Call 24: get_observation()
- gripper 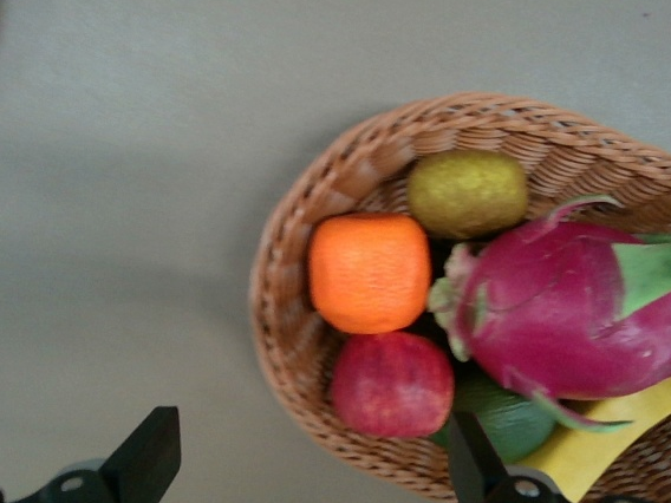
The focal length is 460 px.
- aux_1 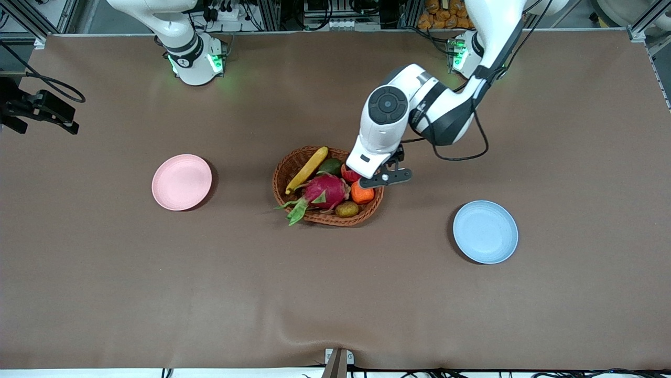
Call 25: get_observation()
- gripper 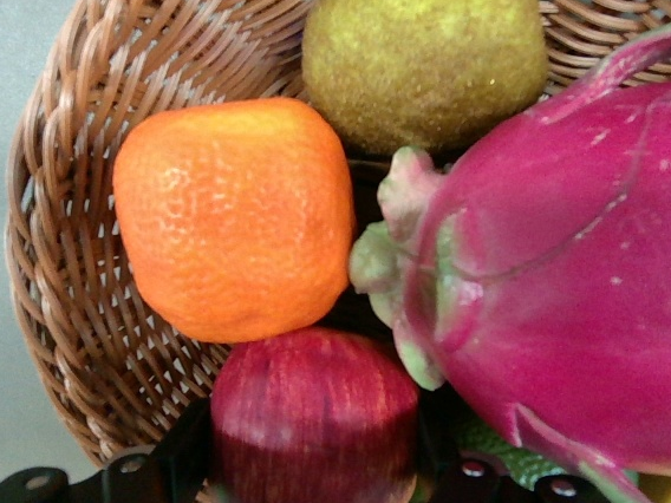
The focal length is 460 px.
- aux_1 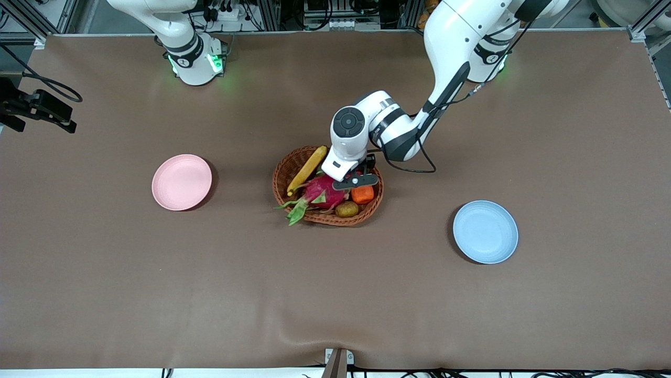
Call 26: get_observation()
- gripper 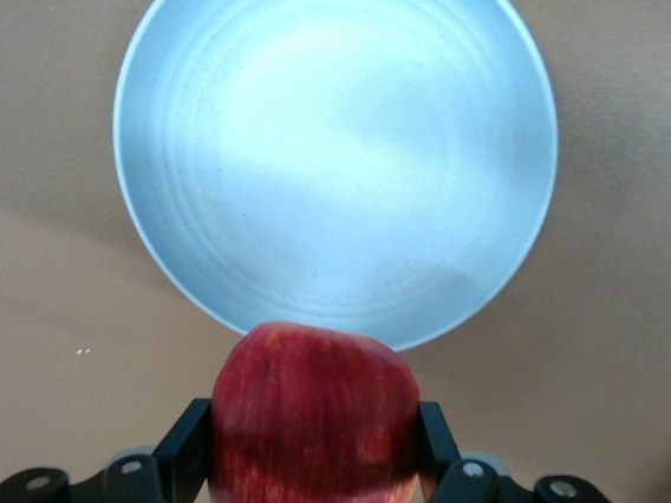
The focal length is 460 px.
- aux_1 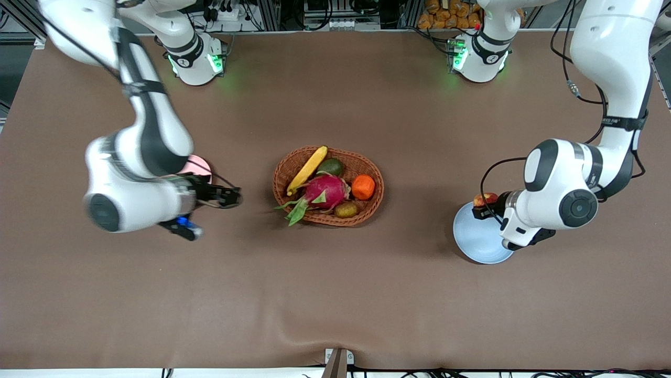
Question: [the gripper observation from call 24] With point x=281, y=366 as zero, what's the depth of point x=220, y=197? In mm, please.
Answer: It's 46 mm farther away.

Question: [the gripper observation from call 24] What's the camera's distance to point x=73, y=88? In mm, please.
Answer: Looks like 307 mm.

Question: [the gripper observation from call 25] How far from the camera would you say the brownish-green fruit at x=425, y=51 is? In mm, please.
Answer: It's 113 mm away.

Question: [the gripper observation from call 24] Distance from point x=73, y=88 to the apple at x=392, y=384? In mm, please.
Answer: Around 280 mm.

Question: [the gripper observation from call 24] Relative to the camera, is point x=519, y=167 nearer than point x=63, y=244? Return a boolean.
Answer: True

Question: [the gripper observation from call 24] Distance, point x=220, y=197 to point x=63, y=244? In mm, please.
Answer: They're about 121 mm apart.

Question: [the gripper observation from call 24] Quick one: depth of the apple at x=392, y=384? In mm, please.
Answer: Roughly 249 mm.

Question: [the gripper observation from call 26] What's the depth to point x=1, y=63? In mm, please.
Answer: 229 mm from the camera.

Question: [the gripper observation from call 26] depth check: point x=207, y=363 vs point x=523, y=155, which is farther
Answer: I'd go with point x=207, y=363.

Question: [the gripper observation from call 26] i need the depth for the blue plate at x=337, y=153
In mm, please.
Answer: Looks like 227 mm.

